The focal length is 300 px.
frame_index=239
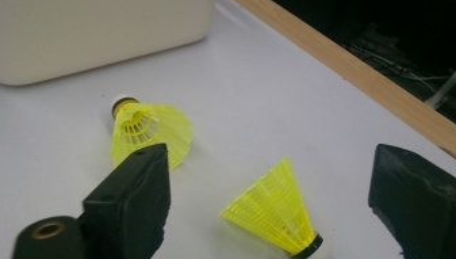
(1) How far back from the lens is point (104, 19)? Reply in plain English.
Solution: From the viewpoint of this photo, point (104, 19) is 0.281m away.
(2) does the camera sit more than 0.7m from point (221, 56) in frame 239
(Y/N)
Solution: N
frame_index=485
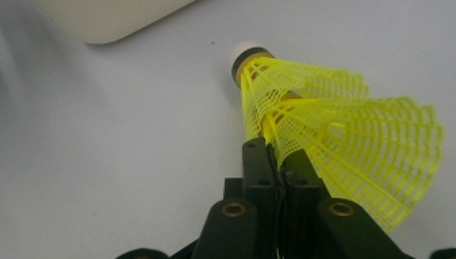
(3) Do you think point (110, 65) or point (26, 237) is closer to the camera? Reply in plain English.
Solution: Of point (110, 65) and point (26, 237), the lower depth value goes to point (26, 237).
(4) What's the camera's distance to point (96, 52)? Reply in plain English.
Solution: Point (96, 52) appears at a camera distance of 0.217m.
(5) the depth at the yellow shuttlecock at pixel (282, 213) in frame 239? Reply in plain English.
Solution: The distance from the camera to the yellow shuttlecock at pixel (282, 213) in frame 239 is 0.193m.
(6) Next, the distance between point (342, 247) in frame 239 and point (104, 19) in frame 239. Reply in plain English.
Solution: Measured point to point, point (342, 247) in frame 239 and point (104, 19) in frame 239 are 0.287m apart.
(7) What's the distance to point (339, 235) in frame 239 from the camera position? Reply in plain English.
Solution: The range from the camera to point (339, 235) in frame 239 is 0.231m.
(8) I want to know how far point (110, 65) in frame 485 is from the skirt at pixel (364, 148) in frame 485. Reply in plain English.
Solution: The 3D distance between point (110, 65) in frame 485 and the skirt at pixel (364, 148) in frame 485 comes to 0.172m.
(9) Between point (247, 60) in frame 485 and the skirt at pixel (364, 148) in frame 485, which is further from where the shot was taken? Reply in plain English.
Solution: Of the skirt at pixel (364, 148) in frame 485 and point (247, 60) in frame 485, the more distant from the viewpoint is point (247, 60) in frame 485.
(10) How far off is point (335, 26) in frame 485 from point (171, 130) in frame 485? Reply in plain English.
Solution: Measured in 3D, the distance from point (171, 130) in frame 485 to point (335, 26) in frame 485 is 0.129m.
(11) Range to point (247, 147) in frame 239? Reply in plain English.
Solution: The z-distance from the camera to point (247, 147) in frame 239 is 0.279m.
